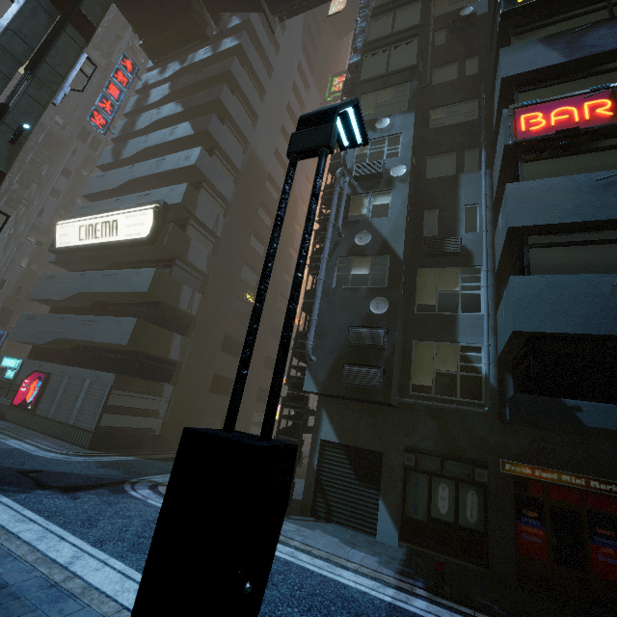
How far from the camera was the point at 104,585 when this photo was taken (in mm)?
5238

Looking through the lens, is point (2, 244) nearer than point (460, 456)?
No

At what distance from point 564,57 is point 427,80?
6.69m

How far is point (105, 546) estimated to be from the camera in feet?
21.1

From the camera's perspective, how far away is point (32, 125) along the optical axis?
509 inches

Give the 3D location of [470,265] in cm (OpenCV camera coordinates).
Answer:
(608, -160, 1154)

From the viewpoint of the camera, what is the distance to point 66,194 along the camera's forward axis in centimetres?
3725

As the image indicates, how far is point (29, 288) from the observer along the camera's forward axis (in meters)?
34.2

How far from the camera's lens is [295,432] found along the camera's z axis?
1177 centimetres

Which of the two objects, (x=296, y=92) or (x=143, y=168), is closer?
(x=143, y=168)

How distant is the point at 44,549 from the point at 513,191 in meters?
13.9

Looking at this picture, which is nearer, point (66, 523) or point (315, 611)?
point (315, 611)

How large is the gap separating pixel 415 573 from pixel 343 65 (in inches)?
2254

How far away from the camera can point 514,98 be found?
10555mm

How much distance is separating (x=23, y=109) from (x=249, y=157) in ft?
48.2

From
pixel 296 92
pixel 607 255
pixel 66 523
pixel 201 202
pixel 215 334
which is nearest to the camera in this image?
pixel 66 523

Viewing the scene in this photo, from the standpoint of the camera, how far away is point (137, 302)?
62.1ft

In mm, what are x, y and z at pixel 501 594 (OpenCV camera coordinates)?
(4677, 6917, 7465)

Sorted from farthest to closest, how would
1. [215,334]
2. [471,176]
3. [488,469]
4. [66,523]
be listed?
1. [215,334]
2. [471,176]
3. [488,469]
4. [66,523]

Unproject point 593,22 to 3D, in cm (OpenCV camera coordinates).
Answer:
(911, -914, 987)

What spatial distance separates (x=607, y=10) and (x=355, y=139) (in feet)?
44.1

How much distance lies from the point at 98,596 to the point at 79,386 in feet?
46.4

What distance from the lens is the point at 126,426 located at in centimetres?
1605
